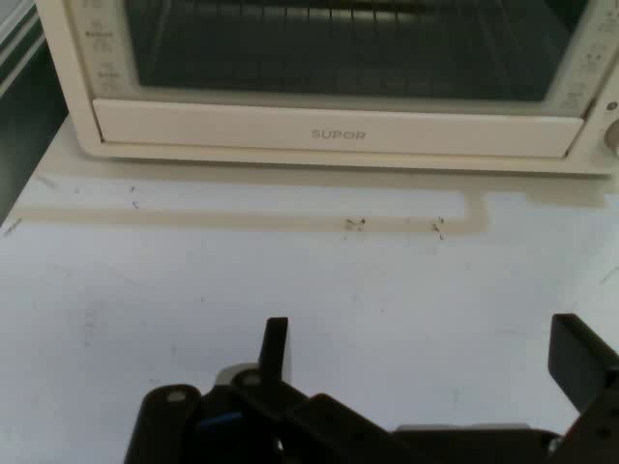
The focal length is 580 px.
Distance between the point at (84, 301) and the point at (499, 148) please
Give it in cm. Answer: It comes to 35.3 centimetres.
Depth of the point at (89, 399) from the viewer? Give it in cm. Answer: About 38.5 centimetres from the camera.
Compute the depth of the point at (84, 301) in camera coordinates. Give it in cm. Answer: Approximately 43.4 centimetres.
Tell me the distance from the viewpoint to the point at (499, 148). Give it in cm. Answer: I'd say 49.7 centimetres.
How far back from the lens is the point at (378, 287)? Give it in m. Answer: About 0.453 metres from the camera.
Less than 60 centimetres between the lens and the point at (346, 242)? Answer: Yes.
